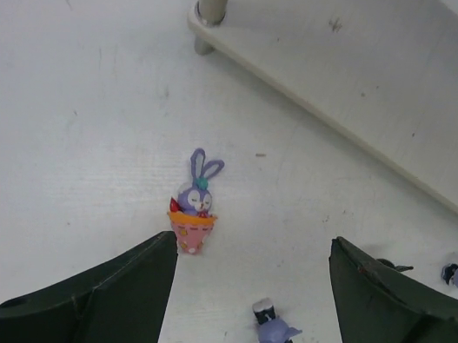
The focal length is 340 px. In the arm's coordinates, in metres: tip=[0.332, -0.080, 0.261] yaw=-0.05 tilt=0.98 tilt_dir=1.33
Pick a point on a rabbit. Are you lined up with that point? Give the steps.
Rabbit: pixel (194, 196)
Going straight down, the gripper lands at: (207, 231)
Offset right in the image ≈ -0.014 m
Offset up in the image ≈ 0.035 m
Image right, in the arm's axes = (cos(yaw), sin(yaw)) = (cos(-0.05), sin(-0.05)) = (0.999, -0.050)
Image up, in the arm's axes = (-sin(yaw), cos(yaw)) = (0.050, 0.999)
Move = offset right × image right + offset up × image up = -0.014 × (0.999, -0.050) + 0.035 × (0.050, 0.999) = (-0.012, 0.036) m
Target = tip + move = (0.332, -0.080) + (-0.012, 0.036) = (0.320, -0.044) m
Distance to move = √((-0.012)² + 0.036²) = 0.038 m
Lined up (within 0.02 m)? 0.038 ≥ 0.02, so no
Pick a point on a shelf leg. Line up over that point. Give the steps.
Shelf leg: pixel (211, 5)
Going straight down, the gripper lands at: (207, 231)
Offset right in the image ≈ -0.006 m
Offset up in the image ≈ 0.199 m
Image right, in the arm's axes = (cos(yaw), sin(yaw)) = (cos(-0.05), sin(-0.05)) = (0.999, -0.050)
Image up, in the arm's axes = (-sin(yaw), cos(yaw)) = (0.050, 0.999)
Move = offset right × image right + offset up × image up = -0.006 × (0.999, -0.050) + 0.199 × (0.050, 0.999) = (0.004, 0.199) m
Target = tip + move = (0.332, -0.080) + (0.004, 0.199) = (0.336, 0.119) m
Distance to move = √(0.004² + 0.199²) = 0.199 m
Lined up already (within 0.02 m)? 0.199 ≥ 0.02, so no
